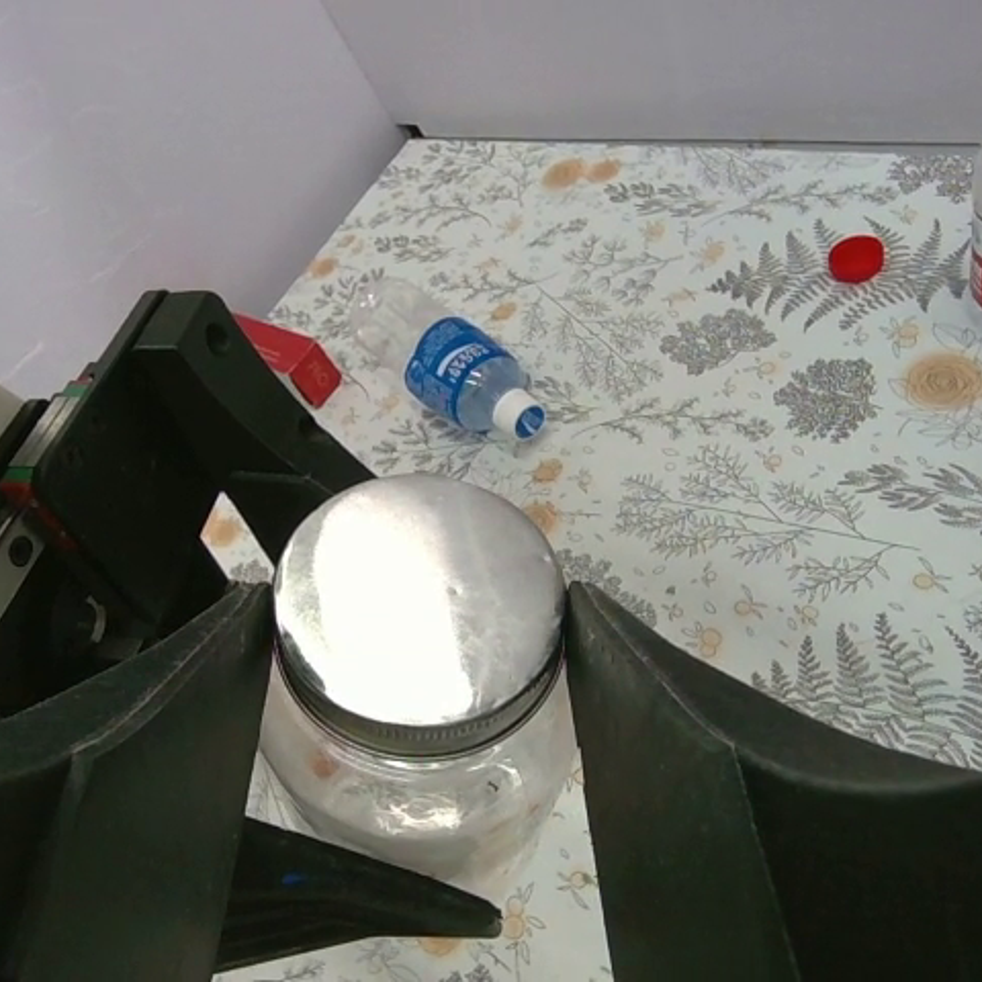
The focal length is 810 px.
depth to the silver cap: 14.0 cm
